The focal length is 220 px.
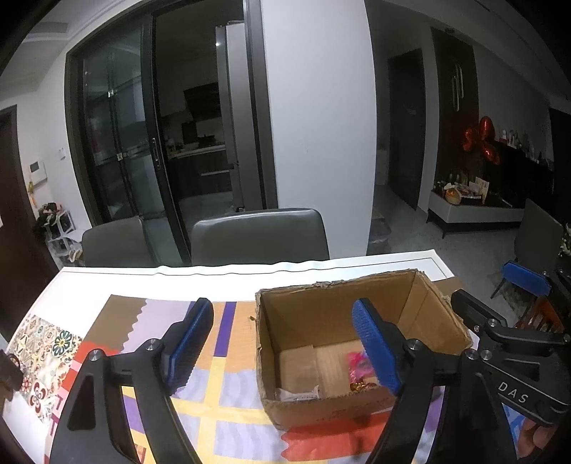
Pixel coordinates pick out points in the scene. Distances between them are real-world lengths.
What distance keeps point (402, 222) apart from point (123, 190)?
2.731m

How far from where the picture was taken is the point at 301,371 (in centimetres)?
30.5

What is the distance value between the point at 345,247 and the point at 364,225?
20.3 centimetres

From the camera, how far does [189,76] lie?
2.346 m

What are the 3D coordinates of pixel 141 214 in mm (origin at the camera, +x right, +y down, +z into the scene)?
(-1110, -223, 1454)

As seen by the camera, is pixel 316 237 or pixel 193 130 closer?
pixel 316 237

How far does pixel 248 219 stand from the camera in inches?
23.21

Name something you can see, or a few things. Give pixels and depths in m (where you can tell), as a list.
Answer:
- open cardboard box (303, 307): 0.289 m
- clear wrapper (298, 393)
- patterned colourful cloth (107, 343): 0.344 m
- gold-wrapped candy string (360, 386)
- pink snack packet (358, 362): 0.300 m
- white table (214, 272): 0.555 m

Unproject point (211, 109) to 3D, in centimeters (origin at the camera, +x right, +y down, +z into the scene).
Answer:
(-107.1, -201.7, 274.6)

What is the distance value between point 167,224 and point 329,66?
5.009ft

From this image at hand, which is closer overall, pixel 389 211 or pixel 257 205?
pixel 257 205

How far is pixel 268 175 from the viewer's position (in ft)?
3.973

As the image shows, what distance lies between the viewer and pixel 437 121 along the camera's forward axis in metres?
1.625

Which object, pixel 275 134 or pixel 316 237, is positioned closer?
pixel 316 237

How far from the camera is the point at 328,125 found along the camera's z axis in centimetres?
105.6

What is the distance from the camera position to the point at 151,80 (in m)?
0.908

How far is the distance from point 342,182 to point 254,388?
1.179 meters

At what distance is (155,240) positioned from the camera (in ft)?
5.224
